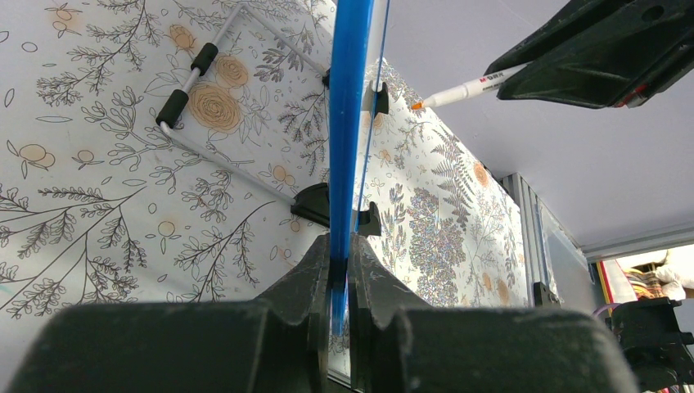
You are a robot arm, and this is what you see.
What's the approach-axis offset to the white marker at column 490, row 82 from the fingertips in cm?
11 cm.
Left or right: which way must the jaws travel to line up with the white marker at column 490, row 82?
Right.
